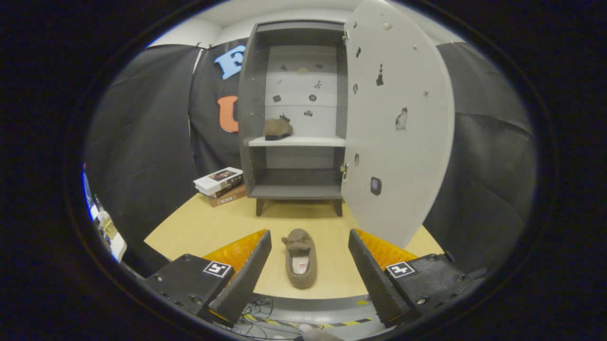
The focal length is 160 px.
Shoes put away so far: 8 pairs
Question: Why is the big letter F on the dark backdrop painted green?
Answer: The letter F is actually blue, not green.

Question: What is the direct line distance between the pale wooden counter at <208, 227> and point <241, 181>?
Answer: About 348 millimetres

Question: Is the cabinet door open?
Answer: Yes, it's wide open.

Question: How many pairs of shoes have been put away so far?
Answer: So far, 8 pairs of shoes have been put away.

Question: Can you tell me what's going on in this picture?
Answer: A gripper with two dark jaws faces a brown shoe on a pale wooden table, with an open grey cabinet holding another brown item on its shelf and some books stacked beside it.

